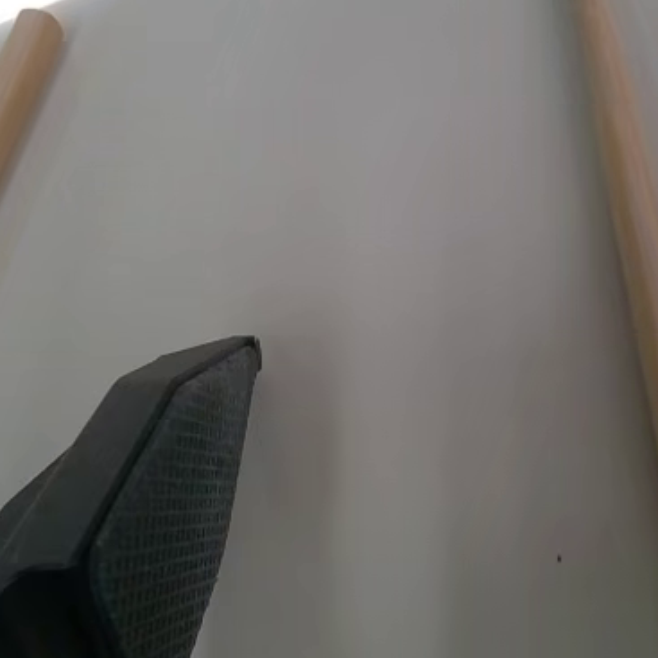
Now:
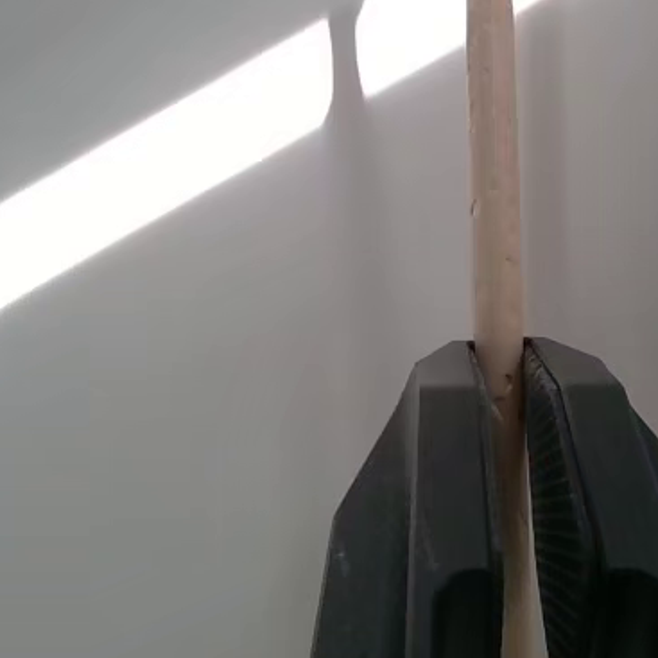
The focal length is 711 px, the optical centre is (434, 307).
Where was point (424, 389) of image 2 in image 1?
on the gripper
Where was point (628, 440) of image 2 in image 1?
on the gripper
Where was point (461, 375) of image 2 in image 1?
on the gripper
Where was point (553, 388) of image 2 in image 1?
on the gripper
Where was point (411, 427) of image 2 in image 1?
on the gripper
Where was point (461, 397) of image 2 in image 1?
on the gripper
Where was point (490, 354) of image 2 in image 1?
moved
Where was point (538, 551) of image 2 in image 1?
on the gripper
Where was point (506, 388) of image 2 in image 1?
moved
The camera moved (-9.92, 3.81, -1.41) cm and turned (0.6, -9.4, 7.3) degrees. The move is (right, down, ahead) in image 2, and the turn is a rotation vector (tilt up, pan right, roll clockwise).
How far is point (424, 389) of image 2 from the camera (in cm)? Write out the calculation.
Same point in image 1: it moves with the camera, so can't triangulate
Estimated depth ≈ 7.7 cm
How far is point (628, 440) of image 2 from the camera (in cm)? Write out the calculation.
Same point in image 1: it moves with the camera, so can't triangulate
Estimated depth ≈ 7.0 cm
